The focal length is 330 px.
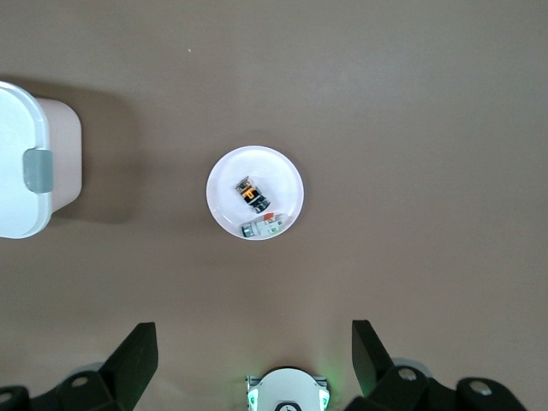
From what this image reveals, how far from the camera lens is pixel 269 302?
71.3 centimetres

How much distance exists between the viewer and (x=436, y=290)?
69.2 cm

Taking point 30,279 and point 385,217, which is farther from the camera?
point 30,279

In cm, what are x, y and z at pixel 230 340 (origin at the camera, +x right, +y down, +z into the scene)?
(-10.2, 30.0, 74.3)

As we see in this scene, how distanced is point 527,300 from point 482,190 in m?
0.271

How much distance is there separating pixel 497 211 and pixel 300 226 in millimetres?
385

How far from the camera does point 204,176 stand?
0.644m

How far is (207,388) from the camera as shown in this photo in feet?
2.568

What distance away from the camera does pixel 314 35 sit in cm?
56.9

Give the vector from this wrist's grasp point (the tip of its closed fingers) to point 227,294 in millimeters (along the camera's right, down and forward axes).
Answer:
(-94, 130, 548)

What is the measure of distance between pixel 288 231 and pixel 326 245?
82 millimetres

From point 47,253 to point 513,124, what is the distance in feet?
3.140

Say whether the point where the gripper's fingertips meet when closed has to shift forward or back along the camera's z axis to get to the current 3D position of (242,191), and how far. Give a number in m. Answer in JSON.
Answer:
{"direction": "forward", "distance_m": 0.465}

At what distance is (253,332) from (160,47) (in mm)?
602

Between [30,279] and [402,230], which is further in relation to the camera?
[30,279]

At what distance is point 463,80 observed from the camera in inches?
22.83

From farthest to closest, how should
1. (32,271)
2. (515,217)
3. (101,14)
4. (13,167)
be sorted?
(32,271), (515,217), (101,14), (13,167)

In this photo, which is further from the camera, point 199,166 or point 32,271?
point 32,271

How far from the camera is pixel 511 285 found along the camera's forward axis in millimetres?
683

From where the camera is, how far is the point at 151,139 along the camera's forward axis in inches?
24.69

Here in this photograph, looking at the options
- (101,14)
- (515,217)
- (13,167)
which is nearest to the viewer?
(13,167)

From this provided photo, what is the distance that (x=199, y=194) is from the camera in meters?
0.654

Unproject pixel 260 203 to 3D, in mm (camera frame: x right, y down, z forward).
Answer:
(-29, -7, 635)

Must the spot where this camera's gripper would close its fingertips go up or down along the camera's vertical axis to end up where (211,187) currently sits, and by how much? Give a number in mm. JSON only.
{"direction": "up", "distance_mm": 97}

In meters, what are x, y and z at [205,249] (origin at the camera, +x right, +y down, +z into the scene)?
(-0.145, 0.088, 0.684)

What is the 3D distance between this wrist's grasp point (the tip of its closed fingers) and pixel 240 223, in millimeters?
497

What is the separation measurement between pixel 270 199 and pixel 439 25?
421mm
